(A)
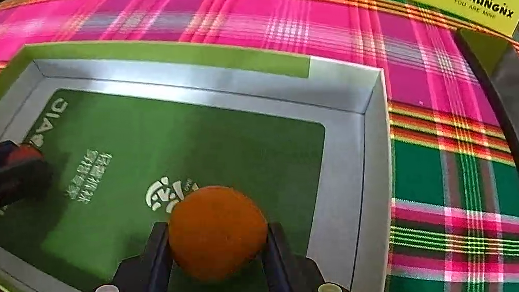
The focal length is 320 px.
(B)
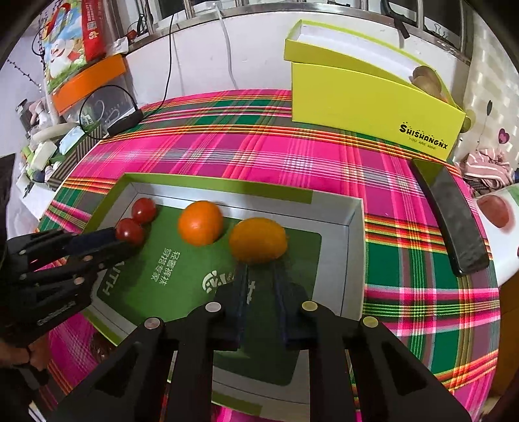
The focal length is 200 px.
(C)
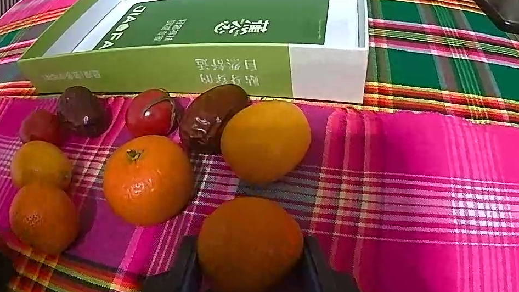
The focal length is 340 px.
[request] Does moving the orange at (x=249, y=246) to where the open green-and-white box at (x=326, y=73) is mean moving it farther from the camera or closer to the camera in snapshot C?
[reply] farther
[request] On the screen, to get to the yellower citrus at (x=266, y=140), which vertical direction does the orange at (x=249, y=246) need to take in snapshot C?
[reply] up
